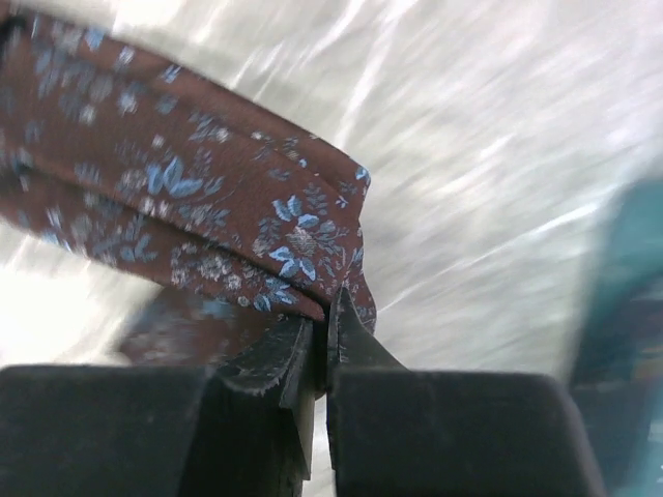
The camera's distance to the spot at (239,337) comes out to 166 mm.
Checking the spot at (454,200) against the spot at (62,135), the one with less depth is the spot at (62,135).
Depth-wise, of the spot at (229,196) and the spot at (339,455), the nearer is the spot at (339,455).
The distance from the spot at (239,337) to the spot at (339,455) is 144 mm.
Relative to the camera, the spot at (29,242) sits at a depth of 162 mm.
